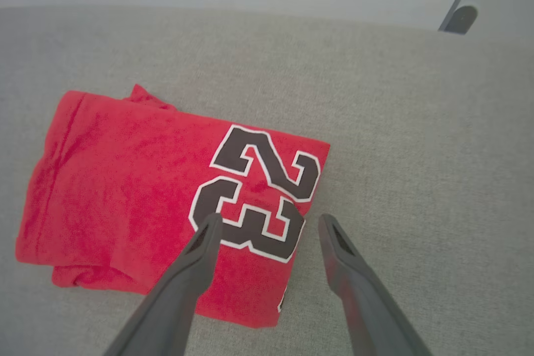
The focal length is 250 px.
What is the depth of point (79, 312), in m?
0.20
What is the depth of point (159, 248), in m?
0.17
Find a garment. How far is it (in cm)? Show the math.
Position in the image: (147, 166)
Opposite edges: (141, 292), (194, 114)
Size in pixels = √((194 − 141)² + (292 − 114)²) = 186 px
Physical size ≈ 14.9 cm
Distance from the camera = focal length × physical size ÷ size in pixels = 250 × 14.9 ÷ 186 = 20.0 cm
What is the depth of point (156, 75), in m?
0.28
